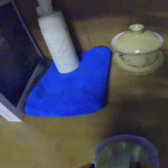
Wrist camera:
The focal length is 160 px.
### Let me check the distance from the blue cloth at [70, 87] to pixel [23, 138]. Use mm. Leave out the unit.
122

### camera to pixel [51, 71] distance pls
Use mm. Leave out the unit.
312

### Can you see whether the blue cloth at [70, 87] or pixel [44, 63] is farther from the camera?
pixel [44, 63]

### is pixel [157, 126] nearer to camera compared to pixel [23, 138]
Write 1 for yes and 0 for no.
1

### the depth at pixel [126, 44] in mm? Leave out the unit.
230

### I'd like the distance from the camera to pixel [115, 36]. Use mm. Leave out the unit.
263

